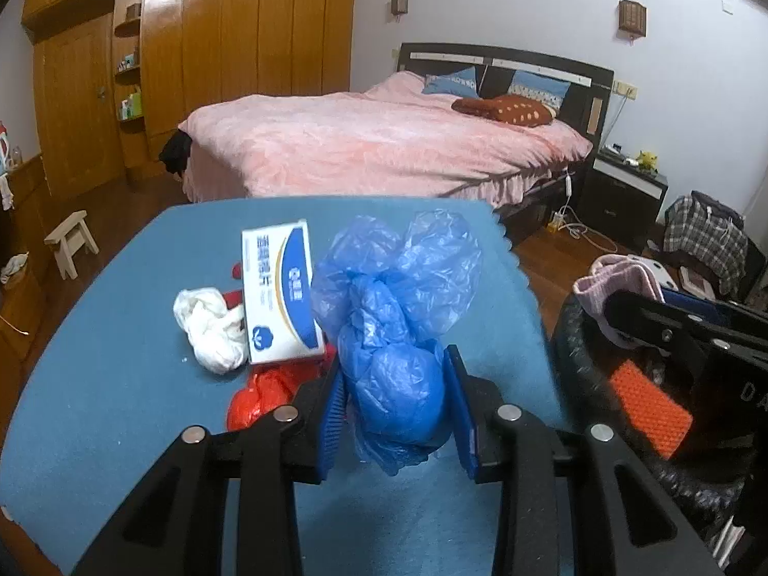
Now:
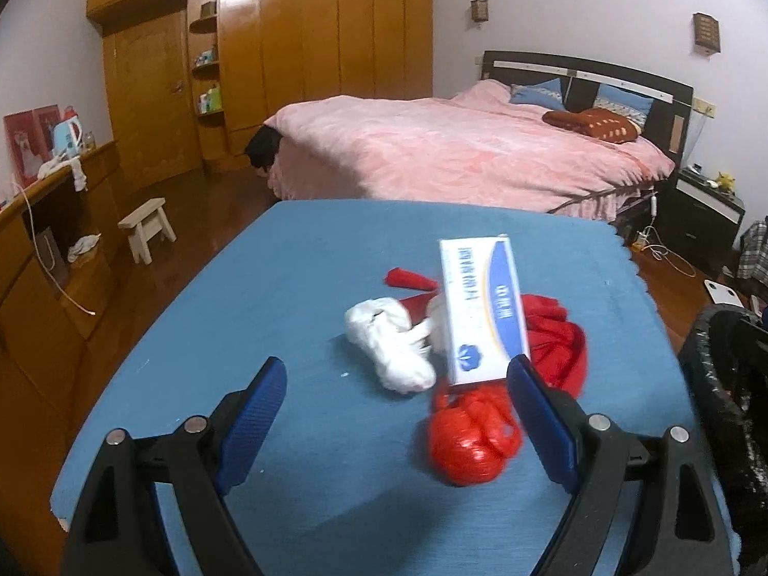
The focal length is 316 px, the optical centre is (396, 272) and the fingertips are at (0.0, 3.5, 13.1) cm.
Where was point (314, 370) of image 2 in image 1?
[165, 357]
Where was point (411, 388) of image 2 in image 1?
[218, 368]
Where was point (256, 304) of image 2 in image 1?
[132, 303]
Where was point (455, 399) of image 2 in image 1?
[256, 377]
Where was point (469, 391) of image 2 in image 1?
[268, 369]
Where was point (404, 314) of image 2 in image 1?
[219, 302]
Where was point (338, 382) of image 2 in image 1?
[180, 367]
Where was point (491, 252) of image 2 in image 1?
[286, 238]
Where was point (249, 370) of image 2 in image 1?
[121, 361]
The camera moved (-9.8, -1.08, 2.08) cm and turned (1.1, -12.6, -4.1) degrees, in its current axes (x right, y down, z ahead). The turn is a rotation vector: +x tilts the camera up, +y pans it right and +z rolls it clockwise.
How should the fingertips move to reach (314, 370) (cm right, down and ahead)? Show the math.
Same point in image 1: (165, 357)
Lens distortion: too large to triangulate
Depth ≈ 24.2 cm
Right of the camera ≈ -6.6 cm
Down from the camera ≈ 8.0 cm
Offset = (right, down, depth) - fingertips = (-6.6, 8.0, 24.2) - (0.0, 3.5, 13.1) = (-6.6, 4.5, 11.1) cm
Between the fingers? no
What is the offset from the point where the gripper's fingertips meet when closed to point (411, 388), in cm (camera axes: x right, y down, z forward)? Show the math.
Same point in image 1: (218, 368)
Lens distortion: too large to triangulate
Depth ≈ 19.5 cm
Right of the camera ≈ 1.0 cm
Down from the camera ≈ 7.6 cm
Offset = (right, down, depth) - fingertips = (1.0, 7.6, 19.5) - (0.0, 3.5, 13.1) = (1.0, 4.1, 6.4) cm
Between the fingers? no
